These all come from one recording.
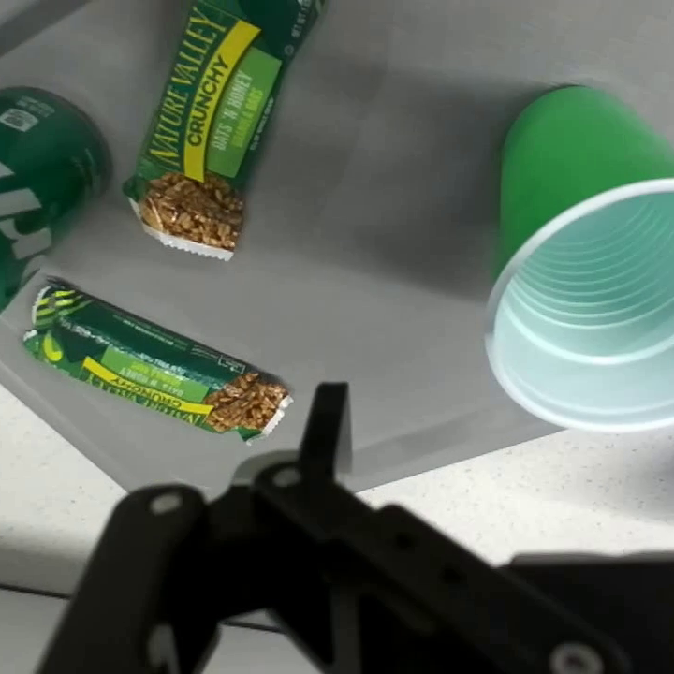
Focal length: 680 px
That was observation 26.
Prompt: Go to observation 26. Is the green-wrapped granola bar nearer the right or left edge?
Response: left

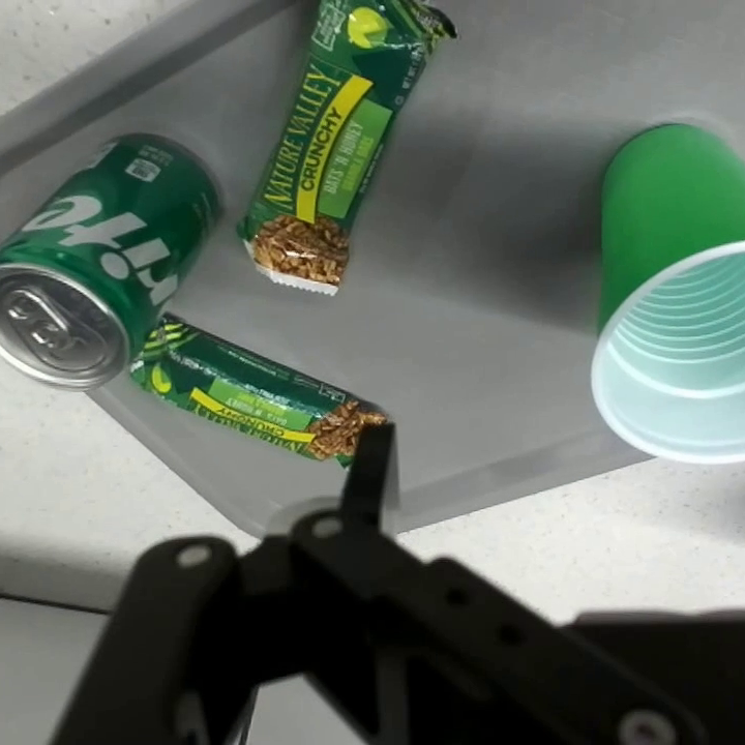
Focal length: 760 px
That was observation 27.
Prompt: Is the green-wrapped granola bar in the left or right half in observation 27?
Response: left

